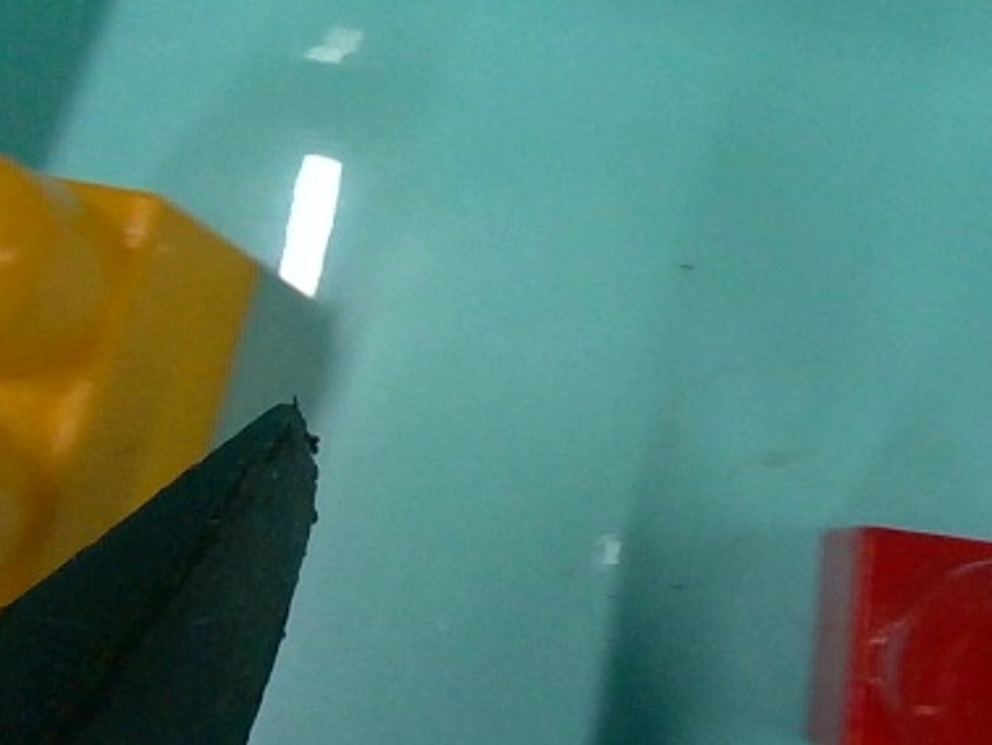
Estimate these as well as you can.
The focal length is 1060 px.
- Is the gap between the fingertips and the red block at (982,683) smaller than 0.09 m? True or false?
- True.
